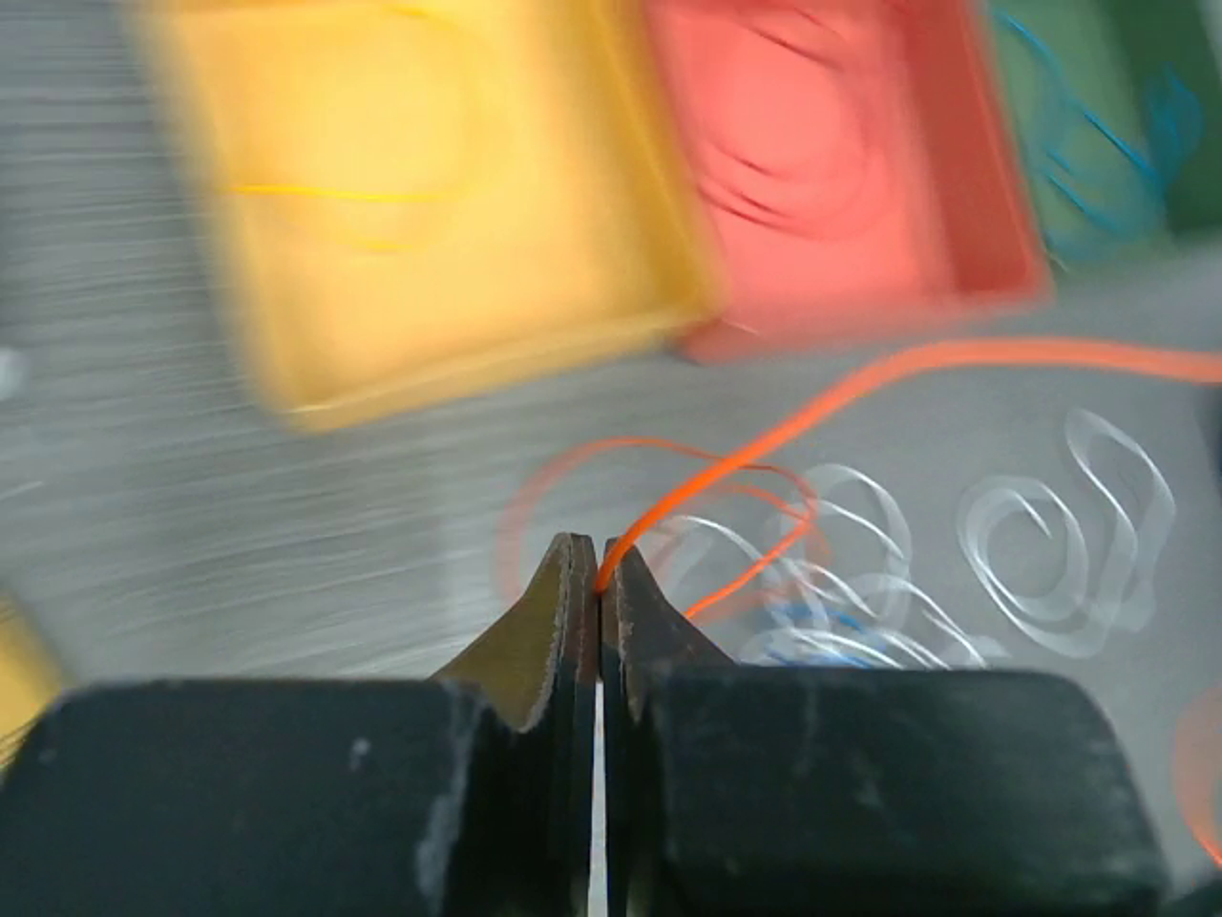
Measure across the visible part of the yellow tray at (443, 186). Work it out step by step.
Real size ≈ 19.5 cm
Edge pixels: (212, 222), (660, 103)
Size in the image = √((660 - 212)² + (222 - 103)²) = 464 px
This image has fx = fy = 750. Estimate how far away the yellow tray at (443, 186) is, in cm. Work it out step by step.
Distance = focal length · real size / size in the image = 750 · 19.5 / 464 = 31.5 cm
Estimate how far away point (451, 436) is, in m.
0.329
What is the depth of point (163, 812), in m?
0.029
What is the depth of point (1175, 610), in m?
0.447
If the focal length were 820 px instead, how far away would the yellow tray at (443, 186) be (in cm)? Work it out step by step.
Distance = focal length · real size / size in the image = 820 · 19.5 / 464 = 34.5 cm
